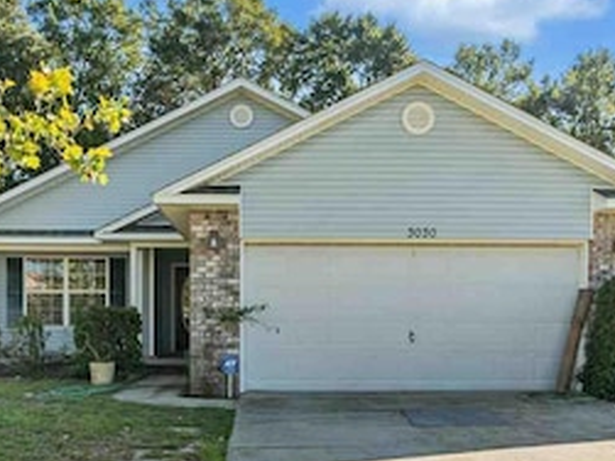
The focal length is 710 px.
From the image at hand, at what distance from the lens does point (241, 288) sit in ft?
36.2

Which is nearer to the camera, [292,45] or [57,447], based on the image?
[57,447]

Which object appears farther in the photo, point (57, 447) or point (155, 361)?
point (155, 361)

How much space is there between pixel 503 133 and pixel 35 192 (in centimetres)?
1030

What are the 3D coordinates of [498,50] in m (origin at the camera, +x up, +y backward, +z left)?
(9.14, -39.41, -9.90)

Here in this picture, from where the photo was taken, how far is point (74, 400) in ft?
33.3

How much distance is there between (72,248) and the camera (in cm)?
1576

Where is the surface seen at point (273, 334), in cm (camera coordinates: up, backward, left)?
(-166, -1101, 55)

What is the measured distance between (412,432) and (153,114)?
2738 cm

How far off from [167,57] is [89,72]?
3.80 metres

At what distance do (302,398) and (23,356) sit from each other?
725cm

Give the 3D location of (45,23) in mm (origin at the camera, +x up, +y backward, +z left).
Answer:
(8303, -30272, 10795)

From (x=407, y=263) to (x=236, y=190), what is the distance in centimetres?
289

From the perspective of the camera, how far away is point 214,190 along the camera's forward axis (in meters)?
11.1

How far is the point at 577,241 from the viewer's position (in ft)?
37.0

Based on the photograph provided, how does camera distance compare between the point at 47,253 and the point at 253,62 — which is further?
the point at 253,62

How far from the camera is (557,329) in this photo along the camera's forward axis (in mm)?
11219

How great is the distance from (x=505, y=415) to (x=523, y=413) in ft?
1.08

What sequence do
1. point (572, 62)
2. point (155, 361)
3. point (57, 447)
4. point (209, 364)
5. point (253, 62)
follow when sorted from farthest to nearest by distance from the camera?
point (572, 62) → point (253, 62) → point (155, 361) → point (209, 364) → point (57, 447)

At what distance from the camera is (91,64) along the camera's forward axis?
30221 mm

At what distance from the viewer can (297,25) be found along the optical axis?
35.4m

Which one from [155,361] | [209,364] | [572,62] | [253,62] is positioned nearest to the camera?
[209,364]

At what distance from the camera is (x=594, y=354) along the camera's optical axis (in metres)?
10.6
